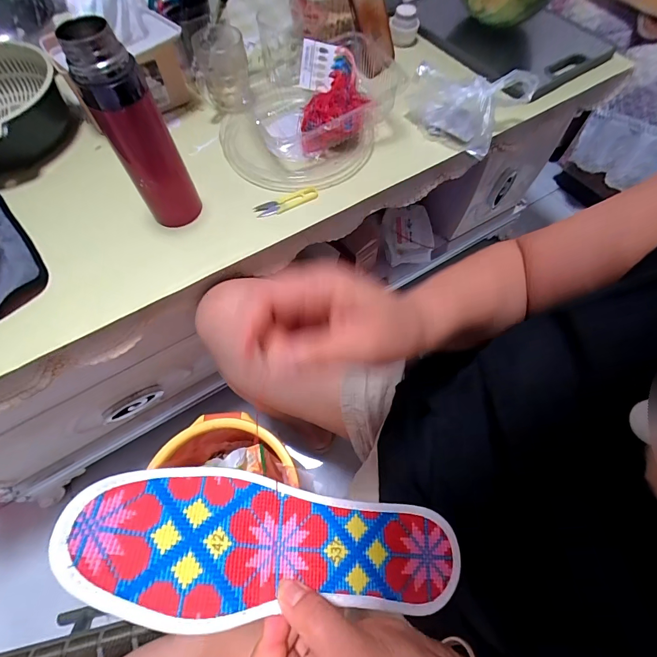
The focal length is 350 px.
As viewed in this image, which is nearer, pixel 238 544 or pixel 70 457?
pixel 238 544

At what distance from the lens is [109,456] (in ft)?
2.556

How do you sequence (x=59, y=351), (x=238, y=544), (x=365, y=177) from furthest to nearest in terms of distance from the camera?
(x=365, y=177) > (x=59, y=351) > (x=238, y=544)

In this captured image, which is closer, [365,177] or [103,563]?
[103,563]

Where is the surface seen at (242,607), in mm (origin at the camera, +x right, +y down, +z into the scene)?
(-48, 156, 197)

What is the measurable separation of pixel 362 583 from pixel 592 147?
1.267 metres

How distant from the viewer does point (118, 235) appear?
0.475 meters

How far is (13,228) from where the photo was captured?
0.484 m

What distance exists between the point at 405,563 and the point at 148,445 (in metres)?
0.755

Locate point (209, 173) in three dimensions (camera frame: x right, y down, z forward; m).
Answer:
(-0.178, -0.231, 0.527)

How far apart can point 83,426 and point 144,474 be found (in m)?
0.552

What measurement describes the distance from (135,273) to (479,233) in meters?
0.853

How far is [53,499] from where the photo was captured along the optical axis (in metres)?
0.778

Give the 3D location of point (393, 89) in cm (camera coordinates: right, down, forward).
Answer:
(9.4, -34.1, 50.4)

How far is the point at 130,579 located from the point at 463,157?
2.132 ft

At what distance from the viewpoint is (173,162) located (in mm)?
438

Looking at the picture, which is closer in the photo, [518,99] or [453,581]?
[453,581]

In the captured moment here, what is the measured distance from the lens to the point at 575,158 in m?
1.068

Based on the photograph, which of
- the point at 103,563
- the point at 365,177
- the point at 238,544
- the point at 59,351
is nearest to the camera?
the point at 103,563

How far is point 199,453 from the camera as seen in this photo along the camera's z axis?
2.192ft

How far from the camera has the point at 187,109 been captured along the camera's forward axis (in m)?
0.608

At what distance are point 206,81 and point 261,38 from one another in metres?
0.173

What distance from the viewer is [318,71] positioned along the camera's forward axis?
0.564 meters
